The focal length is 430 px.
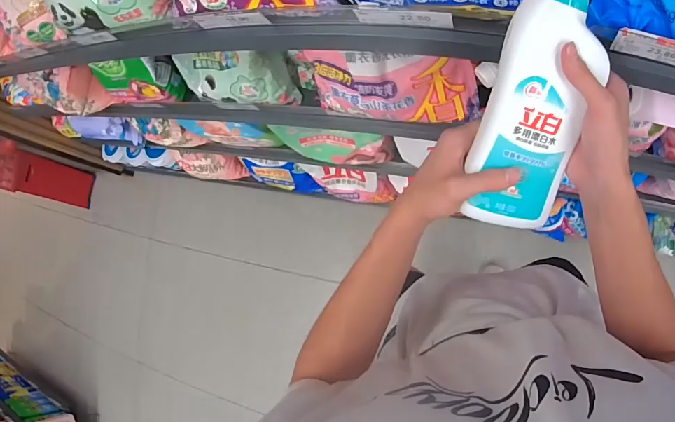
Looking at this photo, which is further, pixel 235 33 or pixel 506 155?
pixel 235 33

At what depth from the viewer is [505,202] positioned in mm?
368

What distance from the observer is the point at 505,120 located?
0.330 metres

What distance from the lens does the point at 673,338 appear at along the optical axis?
0.323 m

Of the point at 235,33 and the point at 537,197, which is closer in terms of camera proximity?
the point at 537,197

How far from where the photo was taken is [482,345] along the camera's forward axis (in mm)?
382

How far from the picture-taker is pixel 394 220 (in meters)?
0.414

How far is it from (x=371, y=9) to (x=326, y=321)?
1.074 feet

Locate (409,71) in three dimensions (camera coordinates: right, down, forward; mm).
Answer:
(96, -194, 569)

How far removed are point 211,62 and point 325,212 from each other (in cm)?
116.7

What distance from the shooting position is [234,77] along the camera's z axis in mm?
749

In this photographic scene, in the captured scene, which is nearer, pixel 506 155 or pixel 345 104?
pixel 506 155

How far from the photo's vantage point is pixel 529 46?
29.6cm

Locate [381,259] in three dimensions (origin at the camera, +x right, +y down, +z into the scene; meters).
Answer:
(0.044, 0.048, 0.426)

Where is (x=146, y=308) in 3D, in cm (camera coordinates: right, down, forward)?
(-94.9, 46.3, 192.6)

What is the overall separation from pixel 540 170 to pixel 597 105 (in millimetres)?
82

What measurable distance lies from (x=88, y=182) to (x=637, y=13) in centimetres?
246.7

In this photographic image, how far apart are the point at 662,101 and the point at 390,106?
382mm

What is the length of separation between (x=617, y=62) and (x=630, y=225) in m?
0.181

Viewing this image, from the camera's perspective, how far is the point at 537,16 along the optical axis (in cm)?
28.5

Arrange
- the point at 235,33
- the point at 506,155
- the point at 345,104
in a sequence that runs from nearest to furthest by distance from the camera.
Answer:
the point at 506,155, the point at 235,33, the point at 345,104

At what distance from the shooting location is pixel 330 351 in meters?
0.441

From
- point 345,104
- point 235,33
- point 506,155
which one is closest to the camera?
point 506,155
